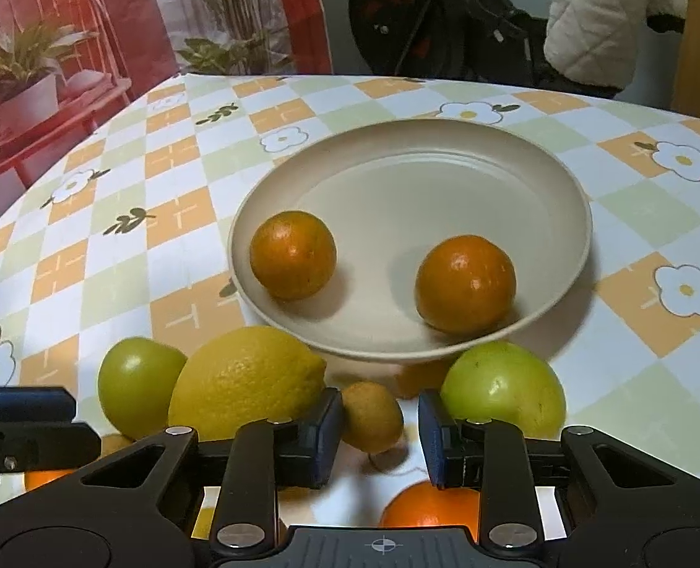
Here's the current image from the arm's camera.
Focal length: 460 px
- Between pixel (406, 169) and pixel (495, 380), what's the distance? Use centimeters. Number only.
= 18.8
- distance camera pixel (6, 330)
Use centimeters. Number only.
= 28.4
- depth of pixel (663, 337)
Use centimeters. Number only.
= 18.7
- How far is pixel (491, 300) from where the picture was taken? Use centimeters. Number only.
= 18.4
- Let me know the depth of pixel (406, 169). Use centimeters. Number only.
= 30.1
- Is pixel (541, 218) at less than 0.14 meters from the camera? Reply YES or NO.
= NO.
